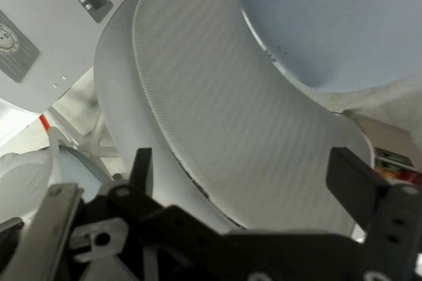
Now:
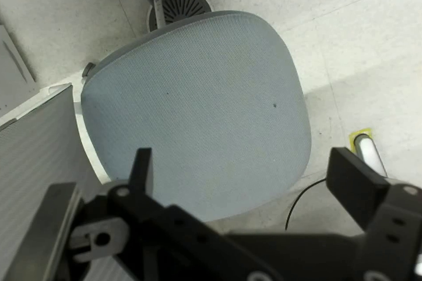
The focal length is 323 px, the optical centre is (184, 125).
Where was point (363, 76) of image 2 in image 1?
out of view
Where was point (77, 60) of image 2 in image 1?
out of view
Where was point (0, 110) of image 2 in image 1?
hidden
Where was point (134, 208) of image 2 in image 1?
on the gripper
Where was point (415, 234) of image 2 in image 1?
on the gripper
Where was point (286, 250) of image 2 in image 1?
on the gripper
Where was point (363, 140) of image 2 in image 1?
out of view
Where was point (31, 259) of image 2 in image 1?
on the gripper
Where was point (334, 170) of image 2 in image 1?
on the gripper
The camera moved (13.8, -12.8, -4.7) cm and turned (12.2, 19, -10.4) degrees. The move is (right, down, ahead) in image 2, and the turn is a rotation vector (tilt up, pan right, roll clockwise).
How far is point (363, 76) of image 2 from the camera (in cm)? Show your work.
Match in image 1: out of view, so can't triangulate
Depth: about 122.4 cm
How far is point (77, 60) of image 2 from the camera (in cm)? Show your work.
Match in image 1: out of view, so can't triangulate
Depth: about 119.0 cm
